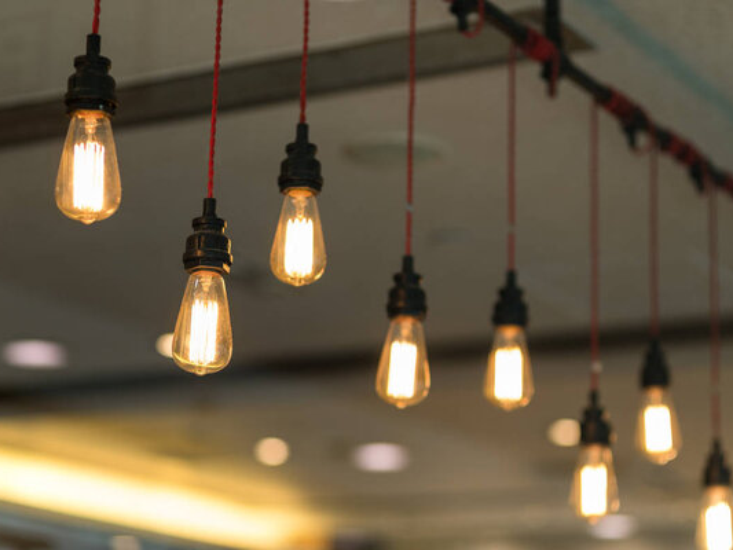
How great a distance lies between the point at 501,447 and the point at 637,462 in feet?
2.62

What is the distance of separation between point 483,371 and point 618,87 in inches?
129

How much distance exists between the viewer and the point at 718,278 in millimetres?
5354

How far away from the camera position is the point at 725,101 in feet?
12.5

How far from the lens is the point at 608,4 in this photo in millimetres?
3293

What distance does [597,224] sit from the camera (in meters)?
4.82

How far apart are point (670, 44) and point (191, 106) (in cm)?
96

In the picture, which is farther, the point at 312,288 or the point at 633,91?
the point at 312,288

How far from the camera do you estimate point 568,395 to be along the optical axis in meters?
7.40

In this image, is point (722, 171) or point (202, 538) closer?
point (722, 171)

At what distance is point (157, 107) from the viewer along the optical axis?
12.8 ft

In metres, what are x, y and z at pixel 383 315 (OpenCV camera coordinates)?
(0.05, 0.13, 6.09)

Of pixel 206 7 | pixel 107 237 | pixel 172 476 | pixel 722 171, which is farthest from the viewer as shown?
pixel 172 476

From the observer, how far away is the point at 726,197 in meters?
4.45

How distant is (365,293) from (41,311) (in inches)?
42.5

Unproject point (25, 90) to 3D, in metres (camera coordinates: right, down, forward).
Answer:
(-0.66, -0.36, 3.83)

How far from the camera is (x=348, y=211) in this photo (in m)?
4.72

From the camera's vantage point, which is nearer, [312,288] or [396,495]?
[312,288]

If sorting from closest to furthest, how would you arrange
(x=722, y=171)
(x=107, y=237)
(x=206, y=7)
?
1. (x=206, y=7)
2. (x=722, y=171)
3. (x=107, y=237)

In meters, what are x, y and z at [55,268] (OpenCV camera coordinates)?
(-0.86, -0.02, 5.50)

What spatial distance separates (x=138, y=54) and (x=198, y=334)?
5.15 feet

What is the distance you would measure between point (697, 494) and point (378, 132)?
22.1ft

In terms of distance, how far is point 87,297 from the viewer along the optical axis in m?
5.92
